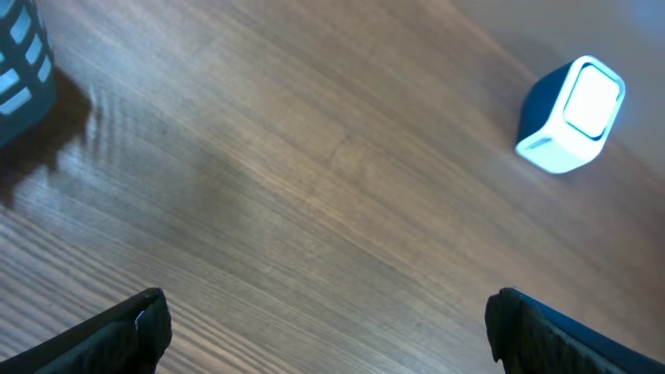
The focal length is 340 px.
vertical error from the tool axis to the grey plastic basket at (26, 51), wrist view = up by 5.8cm
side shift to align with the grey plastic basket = left by 18.1cm
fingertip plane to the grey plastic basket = 14.2cm
